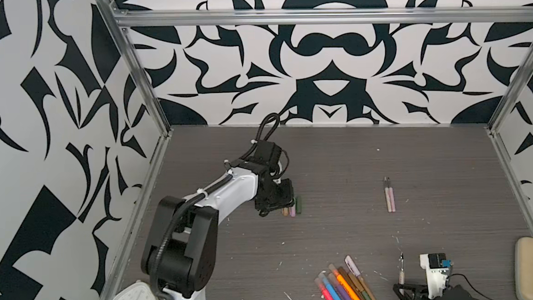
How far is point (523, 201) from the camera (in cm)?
109.4
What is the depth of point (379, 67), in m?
1.110
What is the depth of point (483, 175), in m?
1.127
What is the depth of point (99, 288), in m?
0.914
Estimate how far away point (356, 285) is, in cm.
86.8
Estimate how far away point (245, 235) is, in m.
0.968
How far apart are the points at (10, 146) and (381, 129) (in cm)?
102.3
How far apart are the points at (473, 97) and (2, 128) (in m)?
1.248
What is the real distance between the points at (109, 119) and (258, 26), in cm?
48.8
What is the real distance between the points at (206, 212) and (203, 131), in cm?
79.6
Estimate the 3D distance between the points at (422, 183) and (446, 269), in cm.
39.0
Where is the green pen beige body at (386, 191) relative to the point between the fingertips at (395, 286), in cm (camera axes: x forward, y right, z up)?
24.2, 2.8, 20.1
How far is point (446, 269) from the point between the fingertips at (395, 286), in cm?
14.0
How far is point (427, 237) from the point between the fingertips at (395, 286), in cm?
20.7
